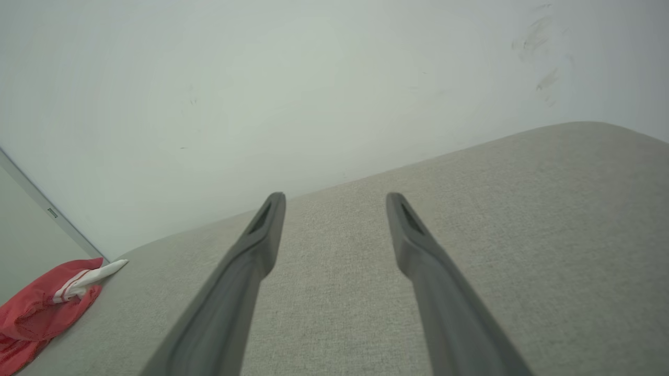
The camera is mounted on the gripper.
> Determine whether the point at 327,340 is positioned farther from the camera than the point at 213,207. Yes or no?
No.
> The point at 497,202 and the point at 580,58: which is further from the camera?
The point at 580,58.
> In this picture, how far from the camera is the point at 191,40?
54.9 cm.
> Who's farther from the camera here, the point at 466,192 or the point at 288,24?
The point at 288,24.
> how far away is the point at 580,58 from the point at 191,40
81.4 cm.
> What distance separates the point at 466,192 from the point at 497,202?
4.1 cm.
